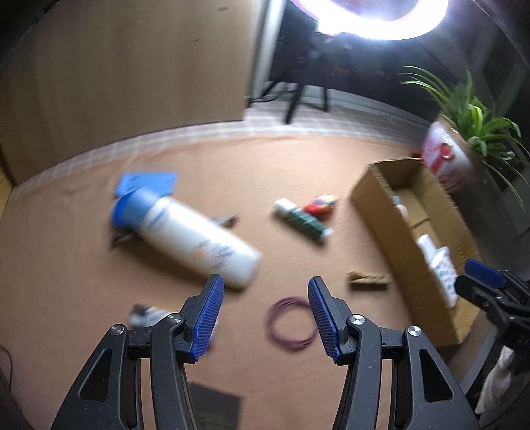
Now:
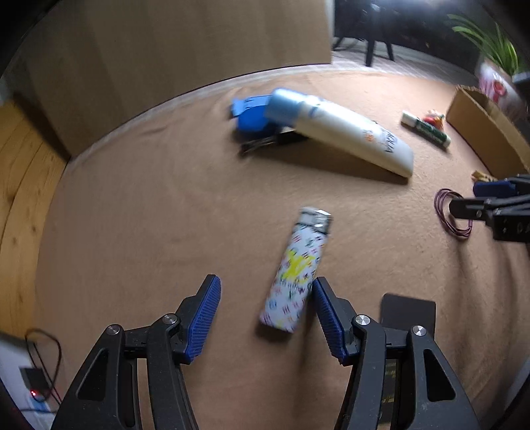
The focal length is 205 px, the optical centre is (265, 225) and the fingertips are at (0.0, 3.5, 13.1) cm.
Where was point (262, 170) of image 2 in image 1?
[123, 264]
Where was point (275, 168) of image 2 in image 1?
[131, 264]
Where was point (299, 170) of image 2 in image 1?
[146, 270]
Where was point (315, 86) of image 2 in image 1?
[201, 161]
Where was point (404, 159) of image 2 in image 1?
[235, 272]
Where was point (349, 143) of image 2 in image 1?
[179, 256]
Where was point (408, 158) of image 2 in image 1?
[242, 269]
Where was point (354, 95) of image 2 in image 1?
[239, 173]
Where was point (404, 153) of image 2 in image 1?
[238, 265]
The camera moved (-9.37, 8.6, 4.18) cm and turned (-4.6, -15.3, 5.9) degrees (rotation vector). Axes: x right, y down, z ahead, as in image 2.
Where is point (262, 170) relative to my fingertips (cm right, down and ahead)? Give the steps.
Same point in image 1: (123, 264)
Lens distortion: too large to triangulate
Depth by eye ≈ 17.1 cm
Right of the camera = (x - centre x) · depth / focal length = (262 - 265) · 17.1 / 205 = -0.3 cm
Down from the camera = (y - centre y) · depth / focal length = (170 - 225) · 17.1 / 205 = -4.6 cm
From the fingertips = (right, down, depth) - fingertips = (-0.3, -4.6, 17.1) - (0.0, 3.5, 13.1) = (-0.3, -8.1, 4.0) cm
If I closed now, would that point be between the fingertips? no
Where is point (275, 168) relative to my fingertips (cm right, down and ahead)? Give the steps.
Same point in image 1: (131, 264)
Lens distortion: too large to triangulate
Depth by eye ≈ 17.0 cm
Right of the camera = (x - centre x) · depth / focal length = (275 - 265) · 17.0 / 205 = 0.8 cm
Down from the camera = (y - centre y) · depth / focal length = (168 - 225) · 17.0 / 205 = -4.7 cm
From the fingertips = (right, down, depth) - fingertips = (0.8, -4.7, 17.0) - (0.0, 3.5, 13.1) = (0.8, -8.2, 3.9) cm
If I closed now, would that point be between the fingertips? no
